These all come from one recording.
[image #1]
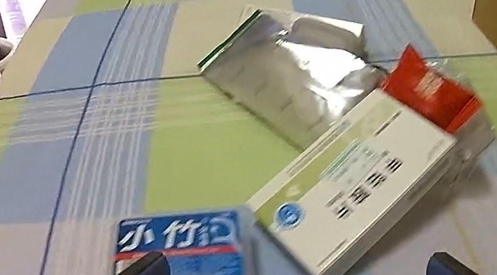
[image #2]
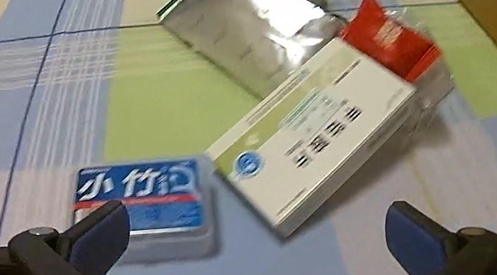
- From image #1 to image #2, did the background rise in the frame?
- yes
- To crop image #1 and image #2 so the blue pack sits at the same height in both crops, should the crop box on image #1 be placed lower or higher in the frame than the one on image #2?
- lower
